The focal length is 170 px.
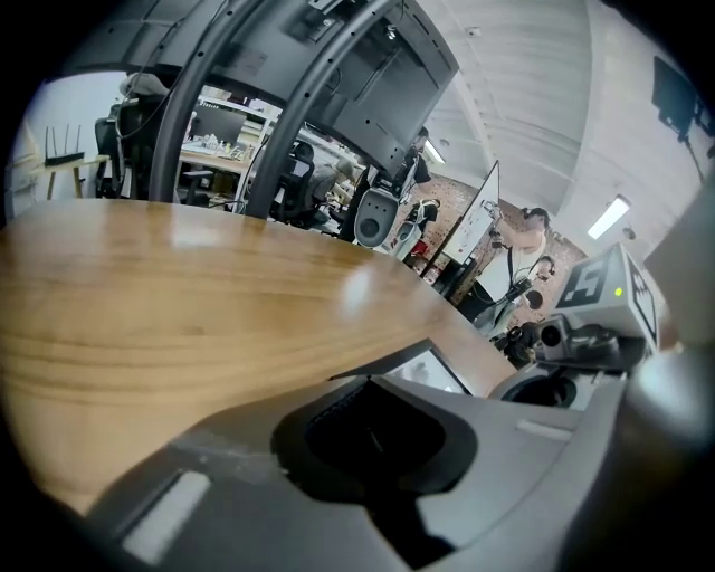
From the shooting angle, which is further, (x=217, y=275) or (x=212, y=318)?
(x=217, y=275)

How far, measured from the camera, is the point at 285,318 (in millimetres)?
147

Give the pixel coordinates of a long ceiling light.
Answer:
(609,218)

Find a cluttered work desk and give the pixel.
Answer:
(218, 151)

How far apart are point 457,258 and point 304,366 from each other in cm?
156.0

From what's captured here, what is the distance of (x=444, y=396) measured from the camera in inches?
2.84

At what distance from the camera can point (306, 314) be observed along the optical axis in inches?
6.51

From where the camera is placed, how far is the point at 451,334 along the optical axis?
299 mm

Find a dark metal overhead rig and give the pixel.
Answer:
(334, 67)

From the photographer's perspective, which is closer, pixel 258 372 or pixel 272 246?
pixel 258 372

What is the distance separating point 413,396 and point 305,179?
6.287ft

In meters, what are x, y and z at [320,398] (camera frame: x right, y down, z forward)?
(-0.020, 0.055, 0.076)

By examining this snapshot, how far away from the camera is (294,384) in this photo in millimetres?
104

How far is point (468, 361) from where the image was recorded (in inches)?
9.60

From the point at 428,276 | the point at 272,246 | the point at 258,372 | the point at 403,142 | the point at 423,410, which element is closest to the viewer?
the point at 423,410

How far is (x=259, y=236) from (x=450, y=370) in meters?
0.341

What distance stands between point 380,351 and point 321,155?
3.590 m

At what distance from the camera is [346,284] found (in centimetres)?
26.0

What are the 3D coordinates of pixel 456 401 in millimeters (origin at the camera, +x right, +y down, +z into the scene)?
(45, 52, 64)

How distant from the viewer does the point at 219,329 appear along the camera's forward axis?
0.105m
